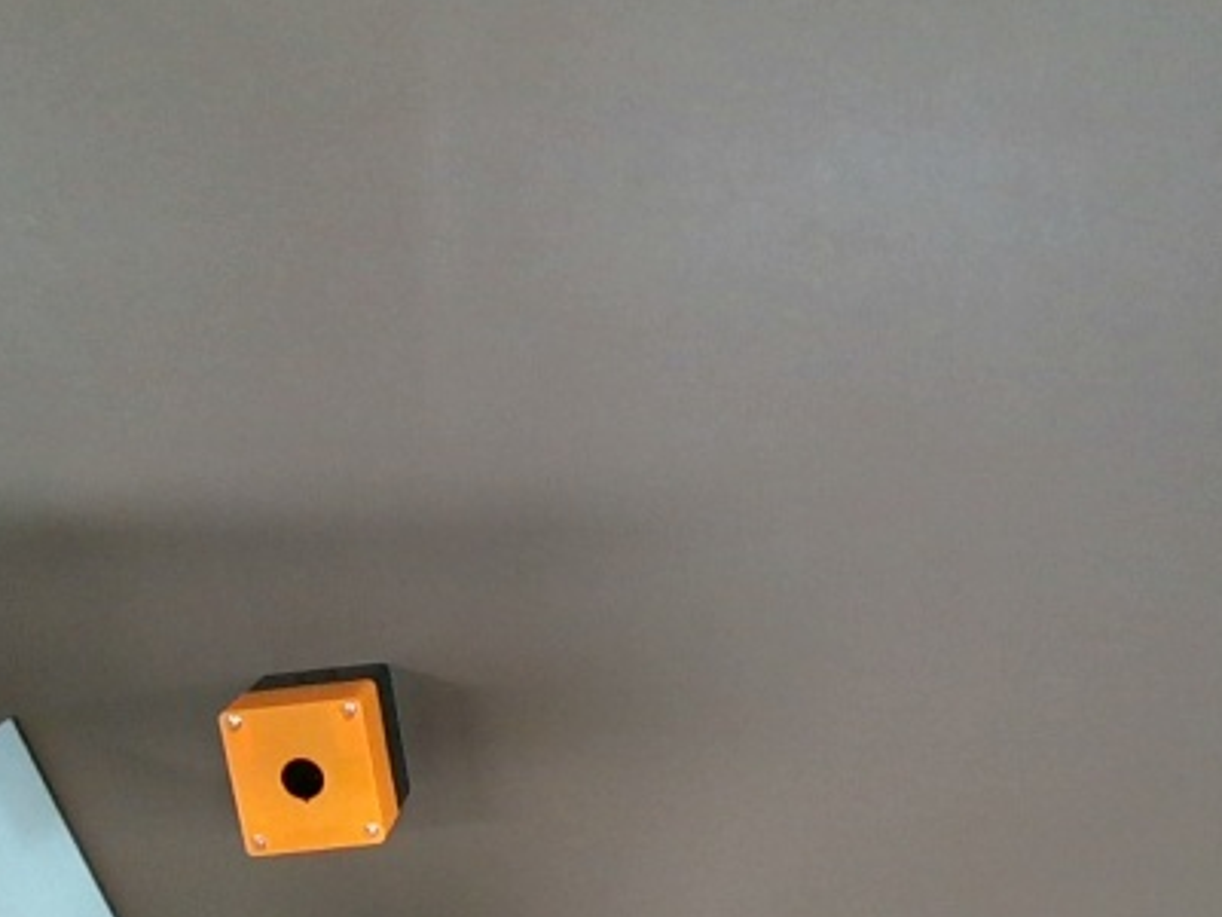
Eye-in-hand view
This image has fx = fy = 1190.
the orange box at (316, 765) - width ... 8.3 cm
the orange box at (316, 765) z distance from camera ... 58.4 cm
